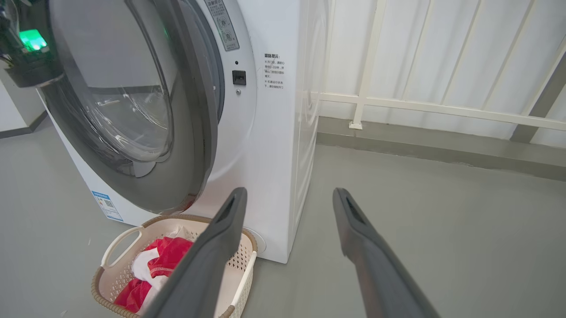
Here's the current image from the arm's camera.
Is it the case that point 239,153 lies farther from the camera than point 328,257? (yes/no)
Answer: no
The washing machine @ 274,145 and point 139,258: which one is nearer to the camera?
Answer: The washing machine @ 274,145 is in front.
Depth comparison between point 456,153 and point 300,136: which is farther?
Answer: The farther one is point 456,153.
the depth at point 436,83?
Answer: About 1.113 meters from the camera.
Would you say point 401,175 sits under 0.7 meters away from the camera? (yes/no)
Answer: no
